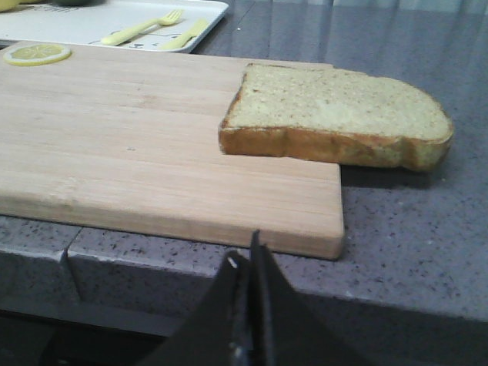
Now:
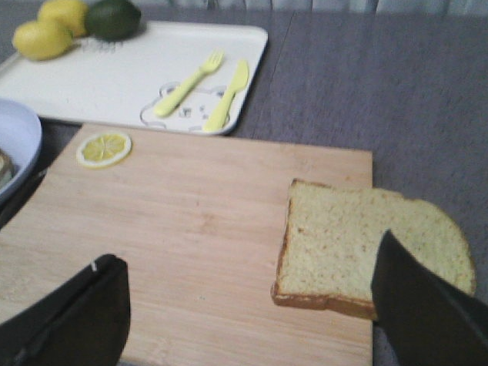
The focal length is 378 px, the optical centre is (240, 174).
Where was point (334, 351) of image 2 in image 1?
[293, 186]
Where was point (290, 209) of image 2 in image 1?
[245, 78]
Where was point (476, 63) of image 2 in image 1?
[429, 31]
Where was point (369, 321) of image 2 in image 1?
[336, 164]
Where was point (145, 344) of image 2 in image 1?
[46, 182]
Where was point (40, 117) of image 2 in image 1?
out of view
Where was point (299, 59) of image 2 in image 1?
[258, 25]
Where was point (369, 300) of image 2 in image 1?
[335, 131]
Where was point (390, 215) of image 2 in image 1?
[354, 84]
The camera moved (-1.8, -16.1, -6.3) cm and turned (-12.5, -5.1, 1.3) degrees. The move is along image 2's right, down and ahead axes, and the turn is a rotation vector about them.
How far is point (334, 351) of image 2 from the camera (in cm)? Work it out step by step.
Same point in image 1: (293, 186)
Lens distortion: small
With the camera's turn undone = (293, 186) rotated by (12.5, 5.1, -1.3) degrees = (329, 100)
Disparity in y = 100 − 351 = -251 px
Pixels from centre = 100 − 174 = -74 px
Depth = (focal length × move down − pixels from centre × move ahead) / disparity = (378 × (-16.1) − (-74) × (-6.3)) / (-251) = (-6085.8 − 466.2) / (-251) = -6552 / (-251) = 26.1 cm
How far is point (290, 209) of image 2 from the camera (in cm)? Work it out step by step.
Same point in image 1: (245, 78)
Lens distortion: small
With the camera's turn undone = (245, 78) rotated by (12.5, 5.1, -1.3) degrees = (277, -18)
Disparity in y = -18 − 209 = -227 px
Pixels from centre = -18 − 174 = -192 px
Depth = (focal length × move down − pixels from centre × move ahead) / disparity = (378 × (-16.1) − (-192) × (-6.3)) / (-227) = (-6085.8 − 1209.6) / (-227) = -7295.4 / (-227) = 32.1 cm
